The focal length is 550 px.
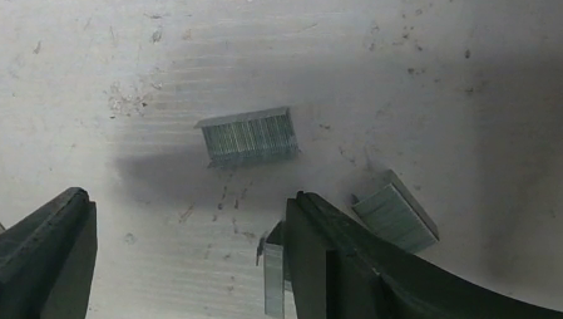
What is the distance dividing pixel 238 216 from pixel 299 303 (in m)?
0.031

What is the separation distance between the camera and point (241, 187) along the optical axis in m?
0.155

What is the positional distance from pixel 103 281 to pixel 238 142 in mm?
72

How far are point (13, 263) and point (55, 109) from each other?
7.8 centimetres

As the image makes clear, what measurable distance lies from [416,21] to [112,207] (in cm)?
10.2

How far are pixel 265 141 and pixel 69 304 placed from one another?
0.211 ft

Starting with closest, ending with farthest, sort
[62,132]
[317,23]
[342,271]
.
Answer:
[342,271], [317,23], [62,132]

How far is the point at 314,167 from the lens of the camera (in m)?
0.150

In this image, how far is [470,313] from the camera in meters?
0.071

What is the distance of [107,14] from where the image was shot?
0.139 meters

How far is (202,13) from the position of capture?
136 millimetres

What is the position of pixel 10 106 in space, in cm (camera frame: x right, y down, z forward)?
(-8.2, -1.6, 15.5)

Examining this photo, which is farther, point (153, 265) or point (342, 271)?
point (153, 265)

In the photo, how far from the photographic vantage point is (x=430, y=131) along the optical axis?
0.141m

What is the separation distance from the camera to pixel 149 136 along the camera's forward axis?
15.3cm

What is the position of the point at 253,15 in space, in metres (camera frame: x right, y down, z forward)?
(-0.007, -0.036, 0.135)

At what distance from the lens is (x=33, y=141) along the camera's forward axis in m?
0.160

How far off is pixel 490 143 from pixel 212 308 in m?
0.096

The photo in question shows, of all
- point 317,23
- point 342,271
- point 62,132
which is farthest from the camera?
point 62,132

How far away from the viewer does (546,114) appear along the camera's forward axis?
5.35 inches

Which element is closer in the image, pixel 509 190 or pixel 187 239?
pixel 509 190

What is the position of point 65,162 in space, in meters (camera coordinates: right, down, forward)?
(-0.066, 0.001, 0.161)

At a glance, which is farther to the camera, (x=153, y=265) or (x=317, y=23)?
(x=153, y=265)
